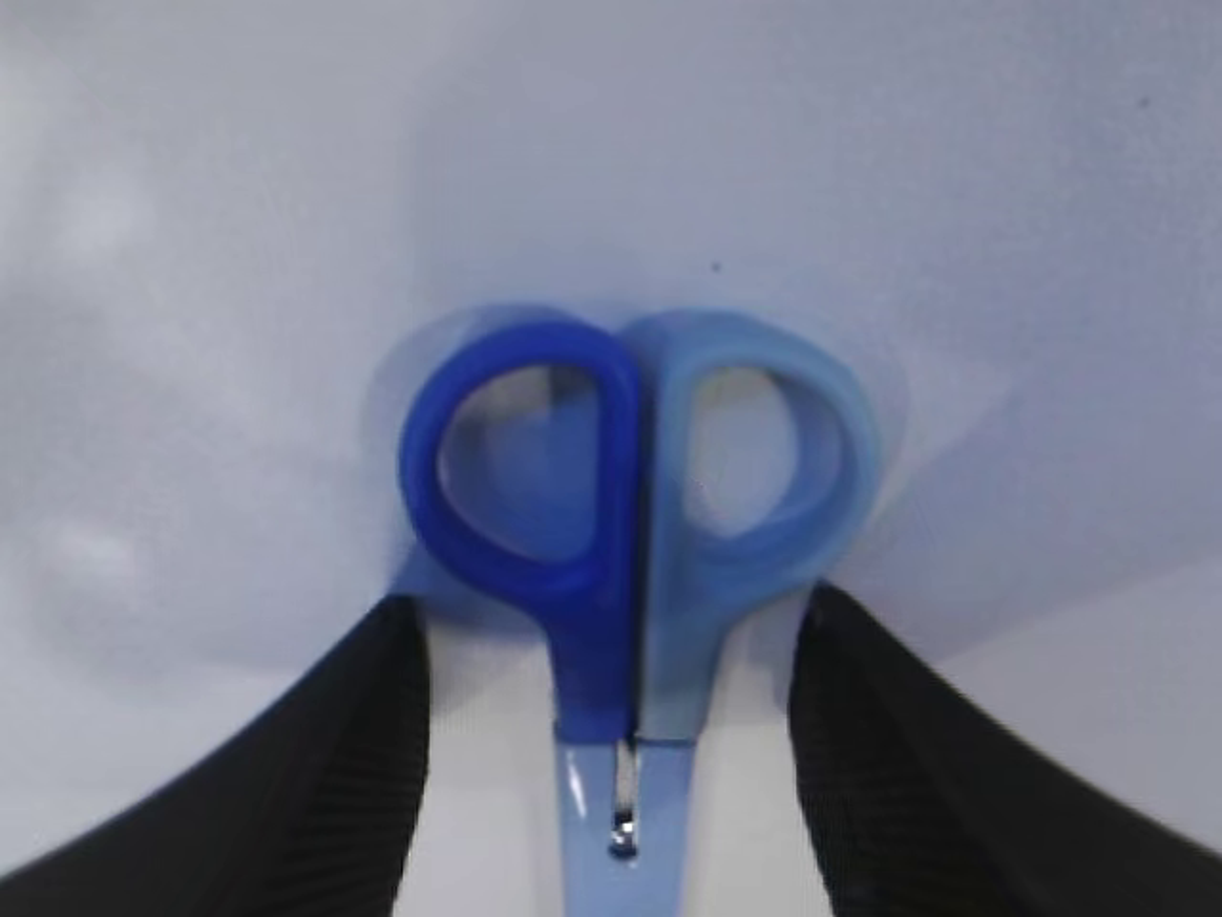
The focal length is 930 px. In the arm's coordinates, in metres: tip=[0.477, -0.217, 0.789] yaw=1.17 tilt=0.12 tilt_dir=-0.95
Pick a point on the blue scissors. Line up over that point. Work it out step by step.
Blue scissors: pixel (632, 574)
Going straight down, the gripper lands at: (606, 618)
Offset right in the picture ≈ 0.003 m
Offset up in the picture ≈ 0.012 m
Picture right, in the arm's axes = (cos(yaw), sin(yaw)) = (cos(1.17), sin(1.17)) = (0.390, 0.921)
Picture up, in the arm's axes = (-sin(yaw), cos(yaw)) = (-0.921, 0.390)
Move = offset right × picture right + offset up × picture up = 0.003 × (0.390, 0.921) + 0.012 × (-0.921, 0.390) = (-0.010, 0.007) m
Goal = tip + move = (0.477, -0.217) + (-0.010, 0.007) = (0.467, -0.210) m
Length of the move = √((-0.010)² + 0.007²) = 0.012 m
Lined up before moving (within 0.02 m)? 0.012 < 0.02, so yes
